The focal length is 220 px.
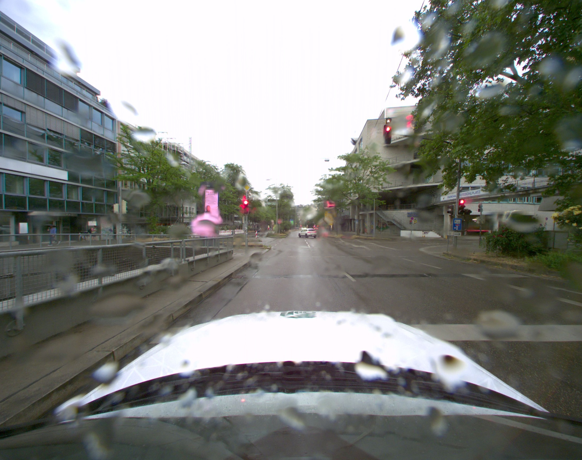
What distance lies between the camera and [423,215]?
37466 mm

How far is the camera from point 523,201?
33509mm

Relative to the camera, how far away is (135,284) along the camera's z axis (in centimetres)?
435

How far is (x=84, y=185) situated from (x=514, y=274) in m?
35.2

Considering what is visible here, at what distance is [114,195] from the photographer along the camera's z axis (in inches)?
1111

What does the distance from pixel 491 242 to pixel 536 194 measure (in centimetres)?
1293

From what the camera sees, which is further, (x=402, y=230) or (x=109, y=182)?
(x=402, y=230)

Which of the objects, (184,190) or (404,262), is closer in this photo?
(404,262)

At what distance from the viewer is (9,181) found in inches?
746

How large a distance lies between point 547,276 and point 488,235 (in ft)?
14.0

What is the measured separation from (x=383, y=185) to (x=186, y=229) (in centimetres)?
3612

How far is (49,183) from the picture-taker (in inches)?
810

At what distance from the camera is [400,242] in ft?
79.4

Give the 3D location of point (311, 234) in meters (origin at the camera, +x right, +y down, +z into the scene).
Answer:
(2.84, 0.96, 36.53)

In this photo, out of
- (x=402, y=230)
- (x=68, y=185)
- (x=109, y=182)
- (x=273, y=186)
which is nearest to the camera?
(x=68, y=185)

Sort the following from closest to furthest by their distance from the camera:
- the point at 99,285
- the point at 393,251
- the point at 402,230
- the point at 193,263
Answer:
the point at 99,285 < the point at 193,263 < the point at 393,251 < the point at 402,230

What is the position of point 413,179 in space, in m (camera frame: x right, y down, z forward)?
(22.20, -9.22, 40.96)

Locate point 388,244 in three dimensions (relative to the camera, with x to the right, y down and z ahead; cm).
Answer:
(959, 157, 2240)

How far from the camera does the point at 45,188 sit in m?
24.9

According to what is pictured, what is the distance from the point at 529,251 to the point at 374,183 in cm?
2943

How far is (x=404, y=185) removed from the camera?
38207mm

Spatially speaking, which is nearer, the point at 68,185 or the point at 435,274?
the point at 435,274

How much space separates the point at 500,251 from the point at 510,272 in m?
4.00
